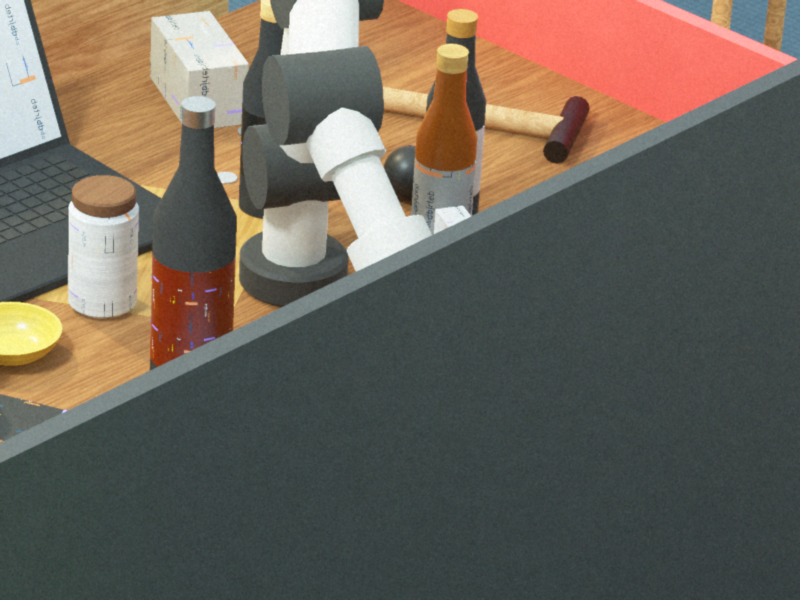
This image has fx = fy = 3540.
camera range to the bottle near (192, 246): 318cm
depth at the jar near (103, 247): 336cm
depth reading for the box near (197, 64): 372cm
